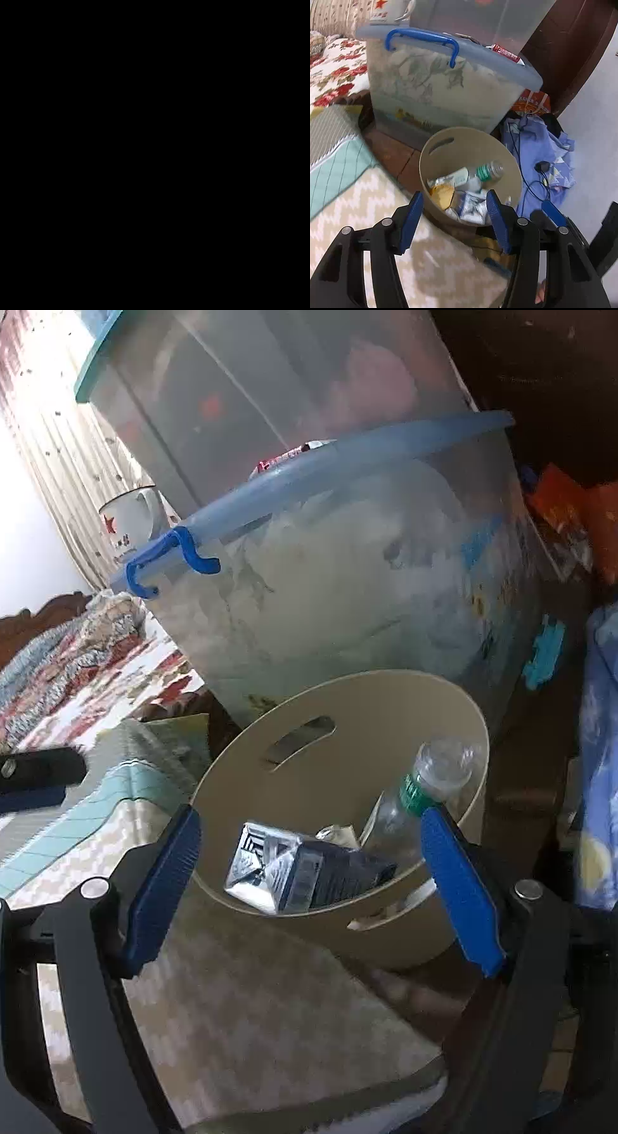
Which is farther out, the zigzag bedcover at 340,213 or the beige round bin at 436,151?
the beige round bin

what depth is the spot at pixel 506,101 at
28.8 centimeters

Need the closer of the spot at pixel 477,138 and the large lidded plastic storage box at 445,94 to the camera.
the large lidded plastic storage box at 445,94

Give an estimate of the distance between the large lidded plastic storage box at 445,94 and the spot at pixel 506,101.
13.2 centimeters

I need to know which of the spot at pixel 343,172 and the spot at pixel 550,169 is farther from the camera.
the spot at pixel 550,169

